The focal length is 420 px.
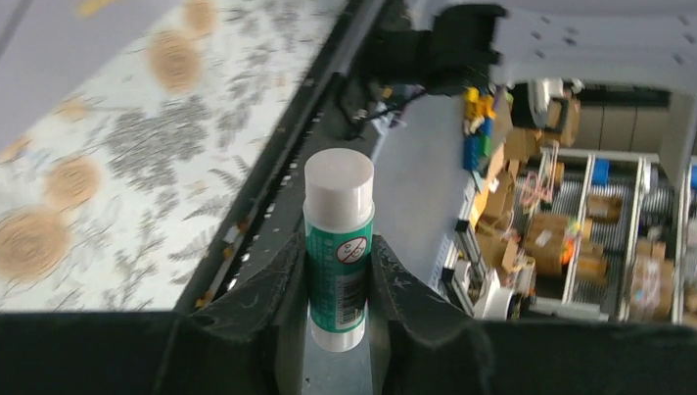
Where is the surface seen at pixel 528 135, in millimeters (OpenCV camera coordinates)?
(1319, -454, 3089)

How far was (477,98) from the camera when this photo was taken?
2.751 ft

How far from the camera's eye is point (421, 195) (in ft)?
2.287

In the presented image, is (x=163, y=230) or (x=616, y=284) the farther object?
(x=616, y=284)

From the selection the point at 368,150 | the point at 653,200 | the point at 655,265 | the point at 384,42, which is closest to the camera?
the point at 384,42

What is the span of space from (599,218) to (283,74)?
407.6cm

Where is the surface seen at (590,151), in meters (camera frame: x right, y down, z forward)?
(2.311, -0.440, 4.006)

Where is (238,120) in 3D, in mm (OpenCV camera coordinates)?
(-91, -64, 346)

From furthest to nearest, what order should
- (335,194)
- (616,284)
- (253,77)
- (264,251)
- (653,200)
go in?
(653,200)
(616,284)
(264,251)
(253,77)
(335,194)

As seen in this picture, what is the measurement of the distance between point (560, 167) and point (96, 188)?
4.441m

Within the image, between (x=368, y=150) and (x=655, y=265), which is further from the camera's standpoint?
(x=655, y=265)

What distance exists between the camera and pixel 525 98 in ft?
5.217

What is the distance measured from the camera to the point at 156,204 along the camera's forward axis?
0.293 metres

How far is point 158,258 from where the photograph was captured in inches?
11.82

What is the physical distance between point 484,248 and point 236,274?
10.281 feet

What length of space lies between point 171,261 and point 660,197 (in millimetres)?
4372

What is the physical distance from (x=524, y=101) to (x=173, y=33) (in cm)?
155.9

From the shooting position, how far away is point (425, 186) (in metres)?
0.709

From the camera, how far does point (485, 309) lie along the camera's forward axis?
1.011 metres

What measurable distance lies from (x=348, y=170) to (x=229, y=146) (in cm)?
25.5

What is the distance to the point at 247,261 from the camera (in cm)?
37.5

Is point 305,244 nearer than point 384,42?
Yes

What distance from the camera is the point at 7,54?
0.209 meters
